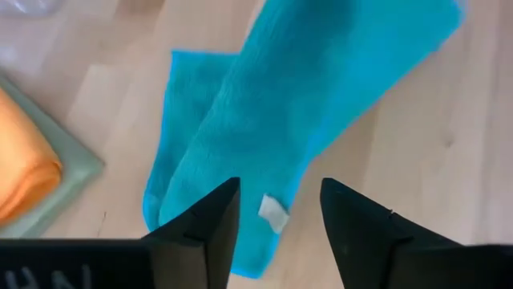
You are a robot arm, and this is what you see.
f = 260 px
### Does the cloth @ column 82, row 165 appear to the right of the jaws? (Y/N)
N

### State which way the orange towel @ column 30, row 165 must move sideways for it to be horizontally centred in the photo.
Right

